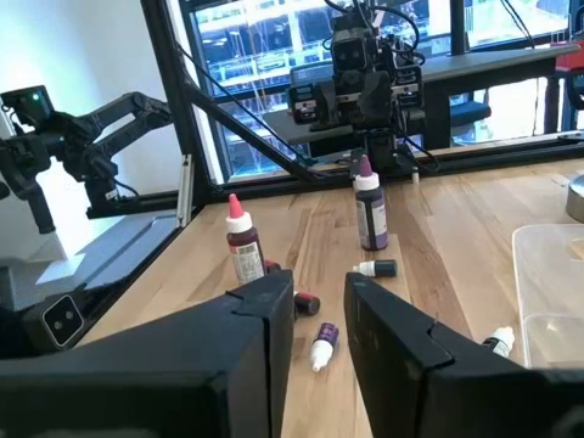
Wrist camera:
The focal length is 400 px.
(1) Robot self-check: advance 480 millimetres in gripper direction; still short of the small bottle at pixel column 242, row 231?
Options: No | Yes
Solution: No
(2) need to line the fingers up with the small bottle at pixel column 242, row 231, which way, left or right?
Options: right | left
Solution: left
